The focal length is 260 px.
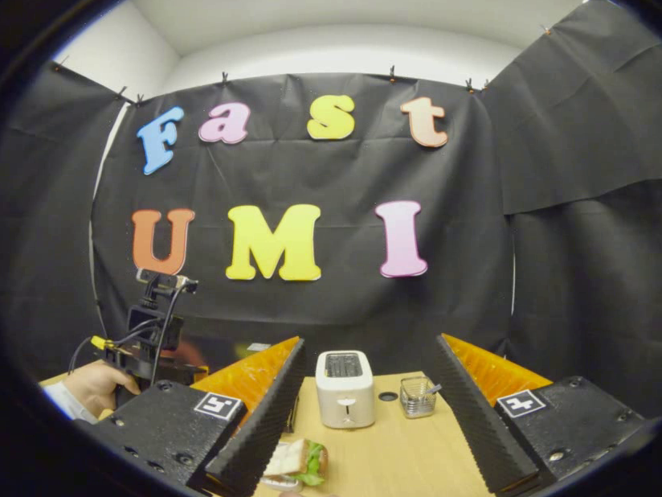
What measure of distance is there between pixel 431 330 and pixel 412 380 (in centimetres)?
30.6

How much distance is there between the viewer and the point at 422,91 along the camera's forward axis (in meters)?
0.891

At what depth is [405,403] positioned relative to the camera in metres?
0.521

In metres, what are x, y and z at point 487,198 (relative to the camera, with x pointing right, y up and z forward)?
(0.613, 0.224, 0.859)

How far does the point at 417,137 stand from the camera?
0.880 m

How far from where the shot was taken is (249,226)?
90.1 cm

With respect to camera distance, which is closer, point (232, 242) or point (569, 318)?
point (569, 318)

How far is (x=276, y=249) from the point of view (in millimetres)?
893

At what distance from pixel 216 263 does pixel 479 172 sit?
1.101 meters

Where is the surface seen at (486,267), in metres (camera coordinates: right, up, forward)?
(0.586, -0.087, 0.843)

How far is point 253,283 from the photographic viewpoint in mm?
884

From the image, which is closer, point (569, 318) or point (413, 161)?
point (569, 318)

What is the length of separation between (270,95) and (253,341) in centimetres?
111.7

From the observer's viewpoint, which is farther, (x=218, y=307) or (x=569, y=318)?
(x=218, y=307)

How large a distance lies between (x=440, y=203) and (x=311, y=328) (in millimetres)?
689

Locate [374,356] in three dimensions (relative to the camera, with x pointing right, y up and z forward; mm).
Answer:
(149, -445, 843)

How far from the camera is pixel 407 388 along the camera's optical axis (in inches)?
21.71

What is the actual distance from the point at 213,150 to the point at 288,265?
619 millimetres

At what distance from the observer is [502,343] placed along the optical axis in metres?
0.825

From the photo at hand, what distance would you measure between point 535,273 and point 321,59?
142.2 centimetres

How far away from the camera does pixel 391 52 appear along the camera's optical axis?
92.9cm
